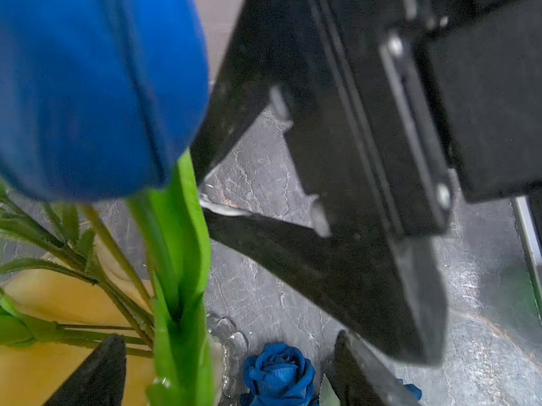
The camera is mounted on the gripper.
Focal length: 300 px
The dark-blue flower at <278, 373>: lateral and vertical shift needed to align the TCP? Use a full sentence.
Before approaching the dark-blue flower at <278, 373>, the arm must first move 4.5 cm to the right and 17.5 cm down.
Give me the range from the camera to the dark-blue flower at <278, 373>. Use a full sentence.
Looking through the camera, the dark-blue flower at <278, 373> is about 26.9 cm away.
